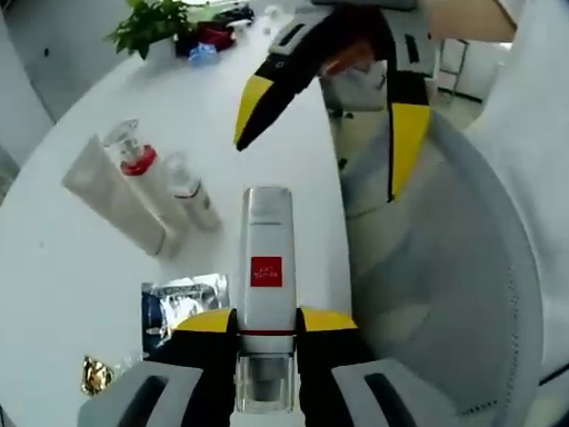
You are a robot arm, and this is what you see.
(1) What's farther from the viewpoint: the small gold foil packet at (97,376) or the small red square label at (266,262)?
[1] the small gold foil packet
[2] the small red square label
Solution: 1
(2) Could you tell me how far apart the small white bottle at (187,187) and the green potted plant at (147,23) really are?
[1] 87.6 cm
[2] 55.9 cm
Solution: 1
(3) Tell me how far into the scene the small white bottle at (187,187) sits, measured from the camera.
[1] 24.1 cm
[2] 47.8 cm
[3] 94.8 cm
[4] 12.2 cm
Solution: 1
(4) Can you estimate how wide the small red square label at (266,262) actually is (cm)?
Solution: 1.5 cm.
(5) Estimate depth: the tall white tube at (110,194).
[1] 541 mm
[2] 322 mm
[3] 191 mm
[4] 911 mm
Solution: 3
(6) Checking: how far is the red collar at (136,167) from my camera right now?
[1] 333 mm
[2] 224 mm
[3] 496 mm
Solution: 2
